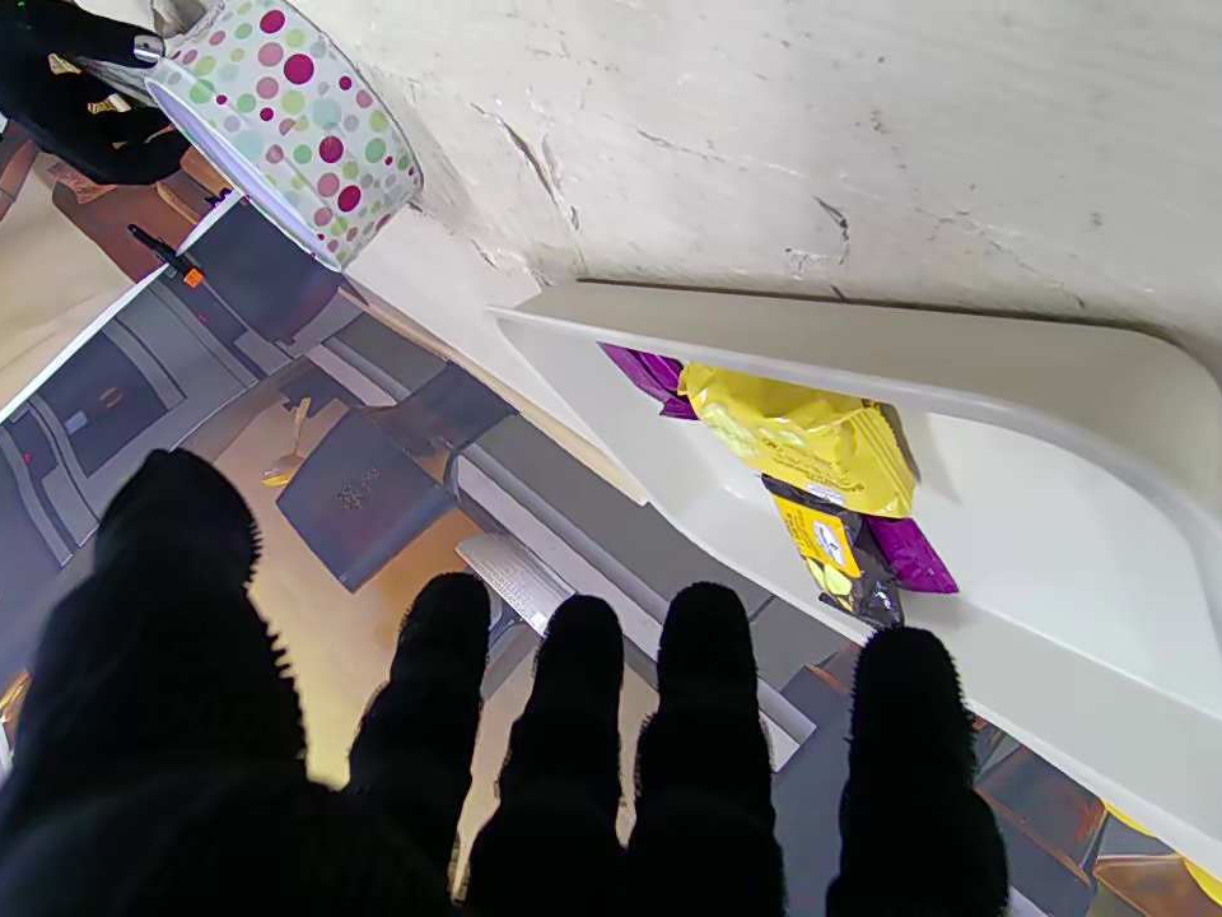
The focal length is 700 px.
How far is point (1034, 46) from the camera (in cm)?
11.3
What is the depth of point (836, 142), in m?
0.159
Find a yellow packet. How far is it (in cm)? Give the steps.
Position in the image: (814, 437)
Opposite edges: (695, 410), (908, 469)
Apparent size = sqrt((908 - 695)^2 + (469 - 410)^2) = 221 px
Physical size ≈ 7.5 cm
Depth = focal length * physical size / apparent size = 700 * 7.5 / 221 = 23.8 cm
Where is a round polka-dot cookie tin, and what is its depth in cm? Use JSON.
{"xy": [259, 91], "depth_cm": 32.2}
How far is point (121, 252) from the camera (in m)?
2.361
